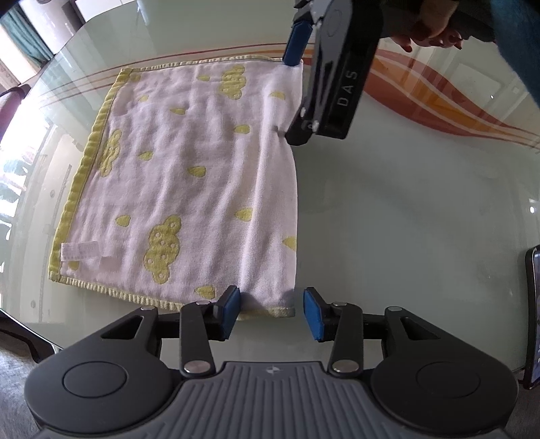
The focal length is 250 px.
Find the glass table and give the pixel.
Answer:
(405, 220)

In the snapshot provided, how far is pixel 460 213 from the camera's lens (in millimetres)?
190

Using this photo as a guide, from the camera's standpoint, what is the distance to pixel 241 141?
0.19 m

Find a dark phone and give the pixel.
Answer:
(533, 317)

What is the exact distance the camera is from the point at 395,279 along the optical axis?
0.17 metres

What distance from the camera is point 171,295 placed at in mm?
155

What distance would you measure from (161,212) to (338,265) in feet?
0.46

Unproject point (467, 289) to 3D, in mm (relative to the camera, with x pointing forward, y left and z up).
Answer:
(169, -174, -56)

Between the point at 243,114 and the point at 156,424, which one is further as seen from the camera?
the point at 243,114

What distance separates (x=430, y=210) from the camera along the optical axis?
0.626ft

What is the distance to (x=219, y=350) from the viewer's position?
0.16 m

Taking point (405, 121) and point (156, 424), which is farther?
point (405, 121)

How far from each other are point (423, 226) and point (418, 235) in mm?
12

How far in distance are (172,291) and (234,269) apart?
4.6cm

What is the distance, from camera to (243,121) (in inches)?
7.90

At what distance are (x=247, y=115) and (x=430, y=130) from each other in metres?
0.19

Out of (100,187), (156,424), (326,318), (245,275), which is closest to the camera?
(156,424)

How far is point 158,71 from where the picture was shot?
229mm

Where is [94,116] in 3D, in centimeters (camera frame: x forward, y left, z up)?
(23.2, 23.0, 14.2)

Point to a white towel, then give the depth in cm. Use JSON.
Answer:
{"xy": [189, 176], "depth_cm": 18.3}
